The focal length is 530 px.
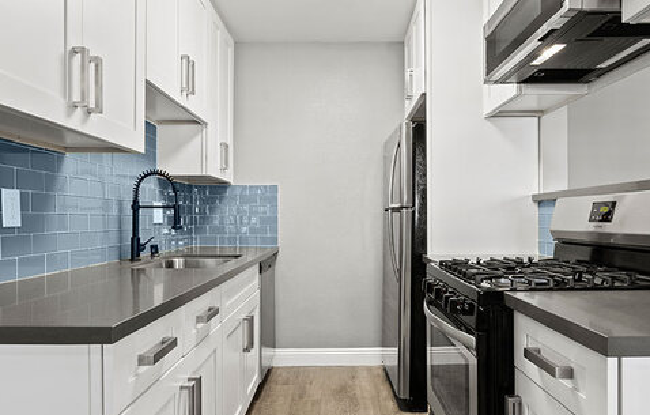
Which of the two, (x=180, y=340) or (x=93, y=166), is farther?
(x=93, y=166)

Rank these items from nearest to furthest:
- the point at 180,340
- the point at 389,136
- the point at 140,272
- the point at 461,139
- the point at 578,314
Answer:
the point at 578,314
the point at 180,340
the point at 140,272
the point at 461,139
the point at 389,136

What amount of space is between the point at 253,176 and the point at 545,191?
2074mm

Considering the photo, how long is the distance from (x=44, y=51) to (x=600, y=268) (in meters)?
1.82

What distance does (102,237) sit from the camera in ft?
7.72

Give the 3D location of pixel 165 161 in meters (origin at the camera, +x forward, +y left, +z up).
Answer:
(3.10, 0.92, 0.26)

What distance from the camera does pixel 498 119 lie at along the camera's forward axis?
2.87m

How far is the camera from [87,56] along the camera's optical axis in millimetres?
1512

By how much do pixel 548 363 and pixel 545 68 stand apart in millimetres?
1308

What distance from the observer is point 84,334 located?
1.05 metres

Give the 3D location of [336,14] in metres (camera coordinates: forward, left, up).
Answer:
(3.44, -0.08, 1.23)

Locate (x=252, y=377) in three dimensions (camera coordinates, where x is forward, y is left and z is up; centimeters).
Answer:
(289, 40, -93)

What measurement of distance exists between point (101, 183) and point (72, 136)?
0.70 metres

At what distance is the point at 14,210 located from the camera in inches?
67.9

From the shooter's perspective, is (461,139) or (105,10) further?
(461,139)

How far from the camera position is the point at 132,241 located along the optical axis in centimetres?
253

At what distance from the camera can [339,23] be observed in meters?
3.60

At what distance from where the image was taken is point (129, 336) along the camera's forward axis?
1.16m

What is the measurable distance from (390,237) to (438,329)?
1.31 m

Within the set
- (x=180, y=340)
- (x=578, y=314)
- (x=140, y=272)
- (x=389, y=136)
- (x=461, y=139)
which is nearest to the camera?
(x=578, y=314)

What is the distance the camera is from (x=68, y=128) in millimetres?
1468

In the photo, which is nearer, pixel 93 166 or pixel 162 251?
pixel 93 166

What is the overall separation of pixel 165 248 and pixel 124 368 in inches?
83.9
